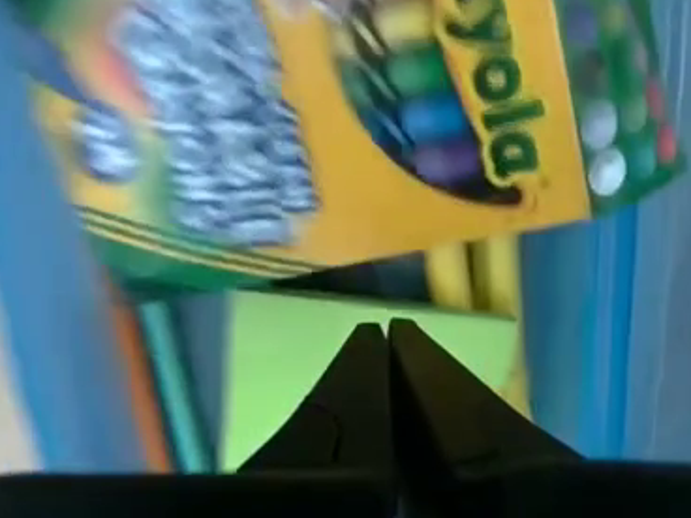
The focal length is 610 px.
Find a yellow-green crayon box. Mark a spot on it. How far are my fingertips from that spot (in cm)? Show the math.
Where the fingertips would meet: pixel (379, 347), depth ≈ 10.9 cm
Yellow-green crayon box: pixel (346, 79), depth ≈ 10.2 cm
Ahead = object depth - fingertip depth = 10.2 - 10.9 = -0.7 cm
Right of the fingertips ≈ -0.6 cm
Down from the fingertips ≈ -4.6 cm
Total distance = √(ahead² + right² + down²) = √((-0.7)² + (-0.6)² + (-4.6)²) = 4.7 cm
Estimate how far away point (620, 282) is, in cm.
17.5
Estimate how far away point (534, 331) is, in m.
0.167
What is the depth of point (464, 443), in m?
0.063
